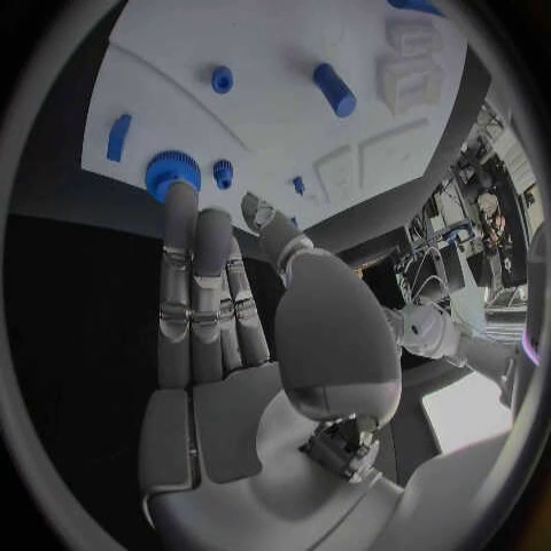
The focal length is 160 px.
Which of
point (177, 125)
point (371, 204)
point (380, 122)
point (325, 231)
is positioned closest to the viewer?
point (177, 125)

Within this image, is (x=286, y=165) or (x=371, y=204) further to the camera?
(x=371, y=204)

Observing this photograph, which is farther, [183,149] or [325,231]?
[325,231]

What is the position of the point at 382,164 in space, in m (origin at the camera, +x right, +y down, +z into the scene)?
(0.173, -0.138, 0.181)

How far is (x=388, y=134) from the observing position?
131 mm

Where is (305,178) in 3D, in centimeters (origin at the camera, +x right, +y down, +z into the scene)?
(4.7, -10.7, 19.6)

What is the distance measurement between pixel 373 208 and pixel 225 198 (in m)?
0.36

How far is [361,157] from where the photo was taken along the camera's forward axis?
16.8 centimetres

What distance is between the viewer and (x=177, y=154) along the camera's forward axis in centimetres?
11.2

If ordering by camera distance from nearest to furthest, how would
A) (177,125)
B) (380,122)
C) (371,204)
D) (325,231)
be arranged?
(177,125), (380,122), (371,204), (325,231)

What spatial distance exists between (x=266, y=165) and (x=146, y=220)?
0.19m

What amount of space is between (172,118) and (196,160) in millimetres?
46

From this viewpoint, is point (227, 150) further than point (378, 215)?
No

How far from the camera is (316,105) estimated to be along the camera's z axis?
0.10 m

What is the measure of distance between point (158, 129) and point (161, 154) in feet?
0.08

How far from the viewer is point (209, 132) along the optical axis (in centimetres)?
10.8

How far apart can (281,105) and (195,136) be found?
0.08 meters

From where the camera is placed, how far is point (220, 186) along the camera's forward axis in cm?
14.5

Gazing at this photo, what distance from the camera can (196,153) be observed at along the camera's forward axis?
12.3 centimetres

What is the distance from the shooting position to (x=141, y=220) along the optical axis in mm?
177

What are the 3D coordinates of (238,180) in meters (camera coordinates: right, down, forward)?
(-0.041, -0.093, 0.174)

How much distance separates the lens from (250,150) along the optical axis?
13.9cm

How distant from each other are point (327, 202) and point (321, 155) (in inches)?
4.45
